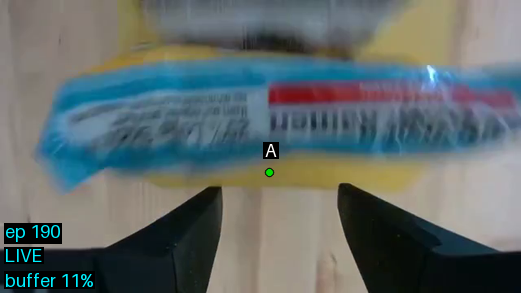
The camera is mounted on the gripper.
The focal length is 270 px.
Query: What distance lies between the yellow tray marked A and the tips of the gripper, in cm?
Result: 6.3 cm
